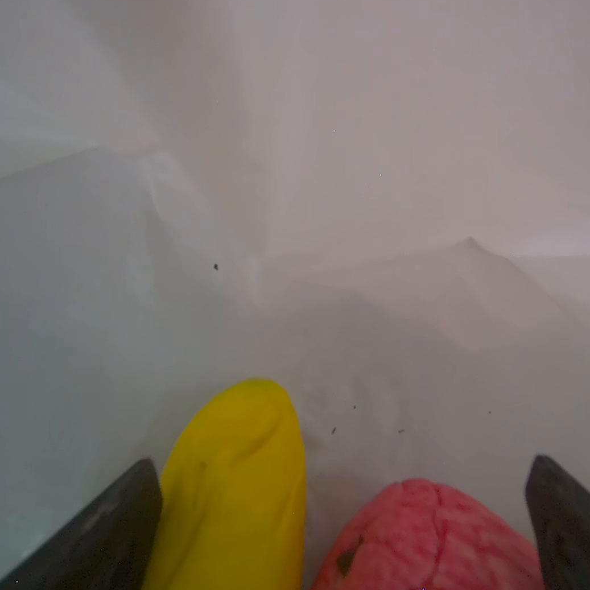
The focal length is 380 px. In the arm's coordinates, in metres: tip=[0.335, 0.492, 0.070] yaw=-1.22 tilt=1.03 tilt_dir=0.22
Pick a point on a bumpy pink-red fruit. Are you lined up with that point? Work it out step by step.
Bumpy pink-red fruit: at (425, 552)
Going straight down, the gripper lands at: (314, 487)
Gap right in the picture ≈ 0.022 m
Gap up in the picture ≈ -0.013 m
Picture right, in the arm's axes = (cos(yaw), sin(yaw)) = (cos(-1.22), sin(-1.22)) = (0.344, -0.939)
Picture up, in the arm's axes = (-sin(yaw), cos(yaw)) = (0.939, 0.344)
Move = gap right × picture right + gap up × picture up = 0.022 × (0.344, -0.939) + (-0.013) × (0.939, 0.344) = (-0.005, -0.025) m
Target = tip + move = (0.335, 0.492) + (-0.005, -0.025) = (0.330, 0.467) m
Distance to move = √((-0.005)² + (-0.025)²) = 0.025 m
Lined up (within 0.02 m)? 0.025 ≥ 0.02, so no
